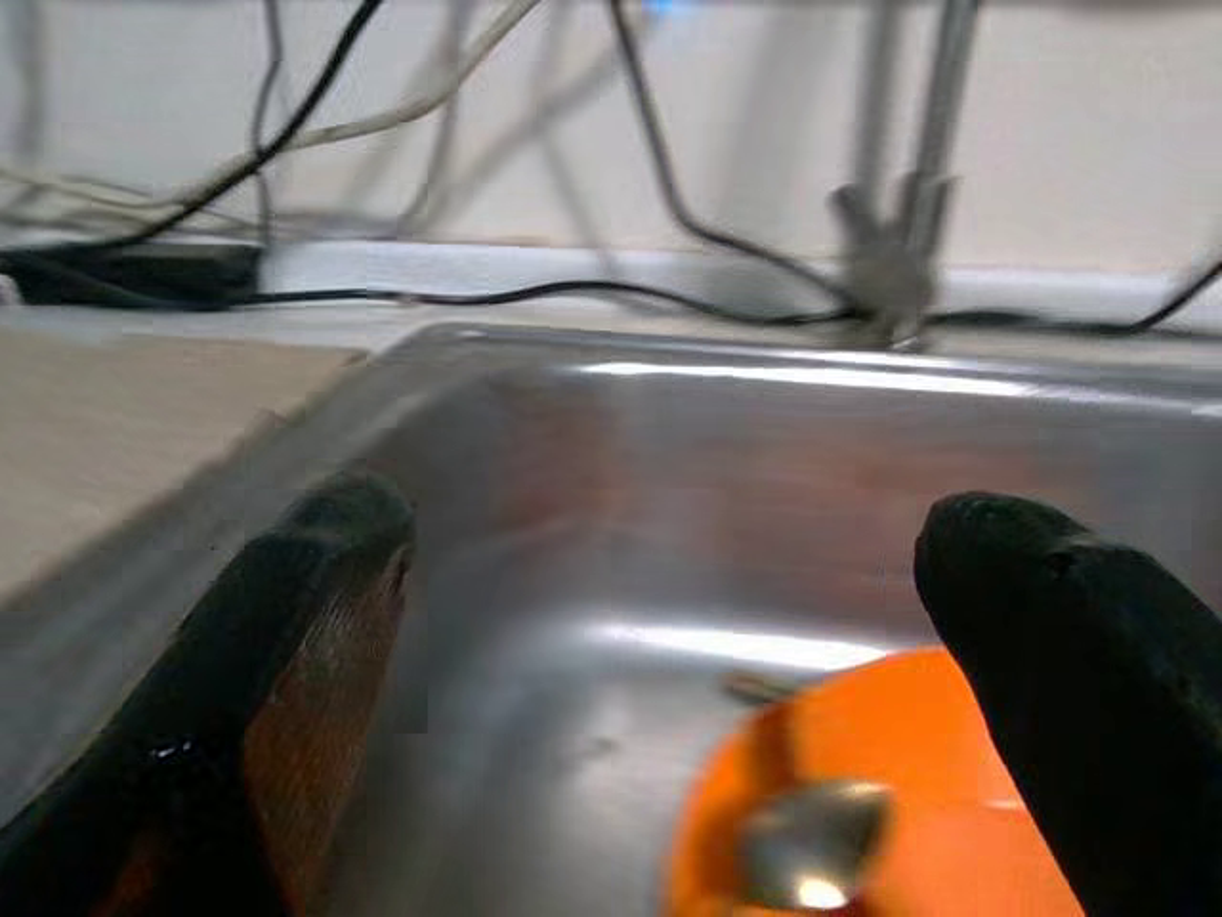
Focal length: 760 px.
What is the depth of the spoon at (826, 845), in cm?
30.2
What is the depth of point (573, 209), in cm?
48.1
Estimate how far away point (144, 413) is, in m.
0.301
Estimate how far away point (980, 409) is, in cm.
38.8
